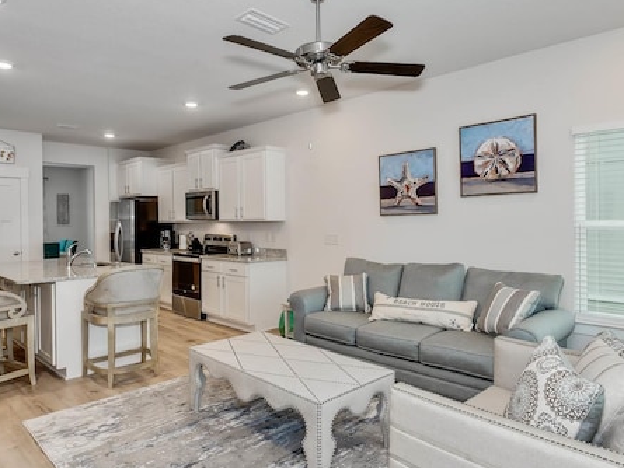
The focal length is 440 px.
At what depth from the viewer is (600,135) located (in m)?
3.22

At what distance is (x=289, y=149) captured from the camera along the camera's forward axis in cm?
547

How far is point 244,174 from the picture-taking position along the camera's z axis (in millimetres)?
5645

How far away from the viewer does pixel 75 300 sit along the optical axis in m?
3.67

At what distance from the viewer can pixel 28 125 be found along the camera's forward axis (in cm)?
572

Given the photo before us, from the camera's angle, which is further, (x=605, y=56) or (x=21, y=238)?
(x=21, y=238)

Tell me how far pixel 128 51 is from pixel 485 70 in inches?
116

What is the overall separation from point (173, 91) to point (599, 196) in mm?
3859

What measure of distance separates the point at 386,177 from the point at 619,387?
317 centimetres

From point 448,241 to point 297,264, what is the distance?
200cm

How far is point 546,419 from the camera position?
4.81ft

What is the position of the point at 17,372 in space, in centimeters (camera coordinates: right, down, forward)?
(-232, 109, 339)

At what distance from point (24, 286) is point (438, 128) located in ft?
13.7

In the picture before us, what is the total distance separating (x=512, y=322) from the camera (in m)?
3.06

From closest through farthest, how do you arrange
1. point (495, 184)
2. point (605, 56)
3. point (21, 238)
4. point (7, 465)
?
1. point (7, 465)
2. point (605, 56)
3. point (495, 184)
4. point (21, 238)

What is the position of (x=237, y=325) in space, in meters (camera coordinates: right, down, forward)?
(-0.94, 1.15, 5.47)

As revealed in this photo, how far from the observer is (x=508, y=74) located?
3.63 metres

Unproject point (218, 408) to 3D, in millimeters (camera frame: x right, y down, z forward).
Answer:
(-671, 1238, 3110)

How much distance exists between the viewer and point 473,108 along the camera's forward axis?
385 centimetres

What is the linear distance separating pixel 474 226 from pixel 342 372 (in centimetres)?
201

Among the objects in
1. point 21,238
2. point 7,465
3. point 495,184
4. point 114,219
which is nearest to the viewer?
point 7,465

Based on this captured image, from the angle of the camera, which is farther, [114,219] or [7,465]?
[114,219]

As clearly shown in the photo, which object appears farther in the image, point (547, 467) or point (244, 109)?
point (244, 109)
